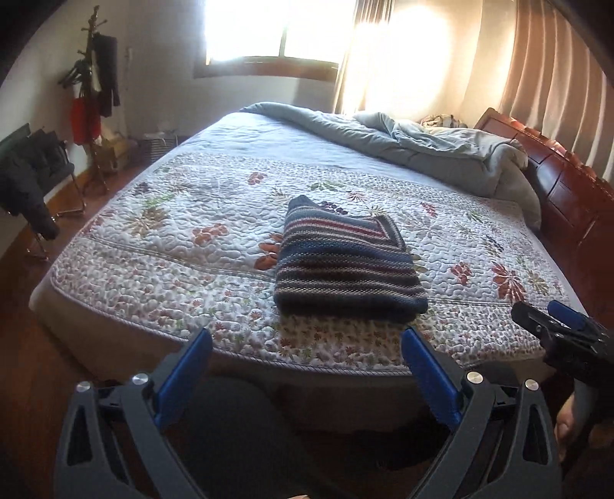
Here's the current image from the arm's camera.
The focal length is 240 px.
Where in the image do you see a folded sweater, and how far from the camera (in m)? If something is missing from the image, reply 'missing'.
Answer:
<345, 265>, 0.37m
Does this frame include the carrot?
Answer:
no
